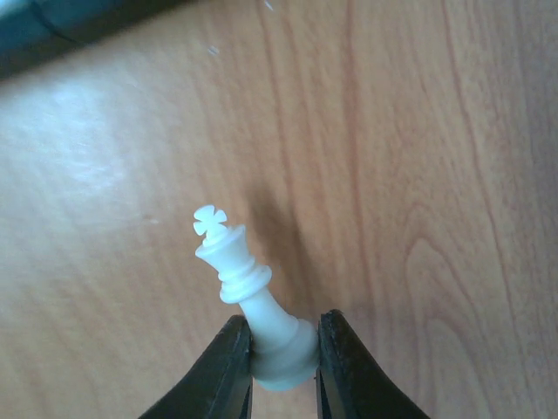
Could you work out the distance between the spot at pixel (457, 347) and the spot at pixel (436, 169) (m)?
Approximately 0.056 m.
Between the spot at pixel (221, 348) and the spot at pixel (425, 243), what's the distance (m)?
Approximately 0.061 m.
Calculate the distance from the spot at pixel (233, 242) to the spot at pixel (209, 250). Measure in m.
Approximately 0.006 m.
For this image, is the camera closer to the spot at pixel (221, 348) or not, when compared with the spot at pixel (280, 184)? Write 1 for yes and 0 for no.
1
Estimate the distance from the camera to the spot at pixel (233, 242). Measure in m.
Approximately 0.078 m.
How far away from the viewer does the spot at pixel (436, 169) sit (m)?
Approximately 0.089 m.
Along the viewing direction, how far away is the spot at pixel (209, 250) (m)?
Approximately 0.076 m.
